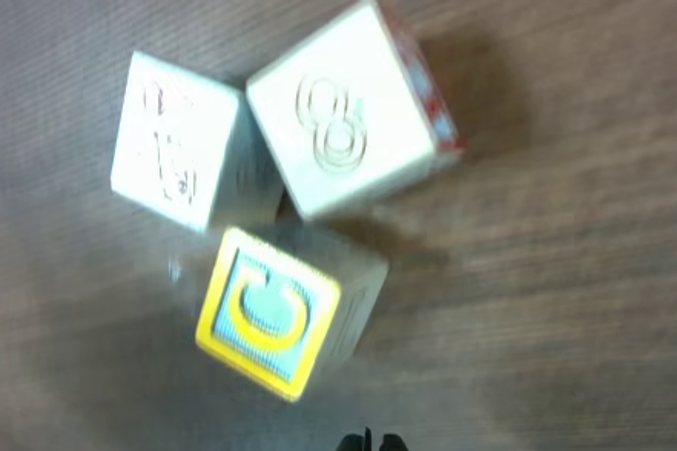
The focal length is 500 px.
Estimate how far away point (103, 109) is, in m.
0.149
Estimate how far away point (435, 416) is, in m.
0.129
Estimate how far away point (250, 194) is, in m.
0.117
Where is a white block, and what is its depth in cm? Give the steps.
Position in the image: (191, 167)
Opposite edges: (172, 219), (223, 85)
Size in pixels = √((223 - 172)² + (219 - 85)²) = 143 px
Actual size ≈ 3.1 cm
Distance = focal length × actual size / size in pixels = 500 × 3.1 / 143 = 10.8 cm
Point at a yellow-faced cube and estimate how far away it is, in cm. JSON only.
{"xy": [293, 289], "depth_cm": 10.2}
